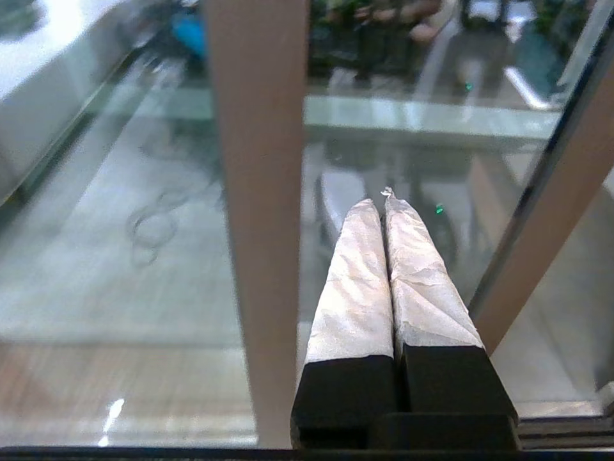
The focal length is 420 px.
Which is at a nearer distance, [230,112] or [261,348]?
[230,112]

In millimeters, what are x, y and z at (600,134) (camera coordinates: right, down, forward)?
(339, -112, 453)

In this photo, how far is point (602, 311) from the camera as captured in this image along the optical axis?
4.627 ft

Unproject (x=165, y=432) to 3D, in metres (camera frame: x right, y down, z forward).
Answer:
(-0.363, 0.520, 1.093)

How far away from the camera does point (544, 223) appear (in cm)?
56.3

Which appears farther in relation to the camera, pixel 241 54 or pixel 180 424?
pixel 180 424

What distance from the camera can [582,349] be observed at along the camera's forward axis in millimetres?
1306

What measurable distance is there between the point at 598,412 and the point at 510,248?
0.951 meters

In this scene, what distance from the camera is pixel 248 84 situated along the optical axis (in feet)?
1.149

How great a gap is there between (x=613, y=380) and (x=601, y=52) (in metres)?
1.257

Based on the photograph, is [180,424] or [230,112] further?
[180,424]

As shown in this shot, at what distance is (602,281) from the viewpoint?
4.943 feet

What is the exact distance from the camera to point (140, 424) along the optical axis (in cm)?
109.6

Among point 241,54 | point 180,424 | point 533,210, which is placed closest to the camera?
point 241,54

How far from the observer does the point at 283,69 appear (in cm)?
34.1

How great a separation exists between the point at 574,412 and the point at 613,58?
1.162 metres

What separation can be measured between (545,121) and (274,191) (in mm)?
318

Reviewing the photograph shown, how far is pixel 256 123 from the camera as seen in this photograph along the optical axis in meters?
0.375

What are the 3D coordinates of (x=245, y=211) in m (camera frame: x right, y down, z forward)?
(-0.065, -0.021, 0.453)

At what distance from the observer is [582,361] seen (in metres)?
1.277

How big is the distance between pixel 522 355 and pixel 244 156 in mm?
1267

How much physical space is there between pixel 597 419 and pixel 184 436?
1.166 meters

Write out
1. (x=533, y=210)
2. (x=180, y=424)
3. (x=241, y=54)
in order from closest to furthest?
(x=241, y=54)
(x=533, y=210)
(x=180, y=424)
